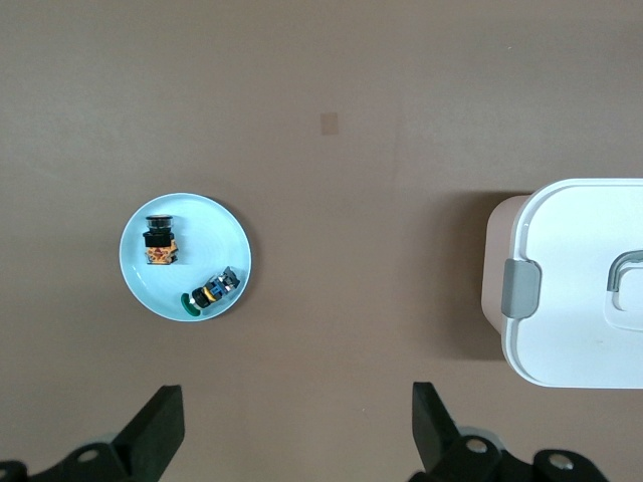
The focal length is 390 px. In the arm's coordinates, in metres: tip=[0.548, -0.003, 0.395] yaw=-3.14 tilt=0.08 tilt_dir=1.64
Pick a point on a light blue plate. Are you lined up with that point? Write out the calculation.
Light blue plate: at (211, 238)
Going straight down, the gripper lands at: (316, 240)
Error right in the image ≈ -0.150 m
Error up in the image ≈ 0.006 m
Image right, in the arm's axes = (cos(yaw), sin(yaw)) = (cos(-3.14), sin(-3.14)) = (-1.000, -0.002)
Image up, in the arm's axes = (-sin(yaw), cos(yaw)) = (0.002, -1.000)
Move = error right × image right + error up × image up = -0.150 × (-1.000, -0.002) + 0.006 × (0.002, -1.000) = (0.150, -0.006) m
New position = tip + move = (0.548, -0.003) + (0.150, -0.006) = (0.698, -0.009) m
Distance to move = √(0.150² + (-0.006)²) = 0.150 m
Lined up (within 0.02 m)? 0.150 ≥ 0.02, so no
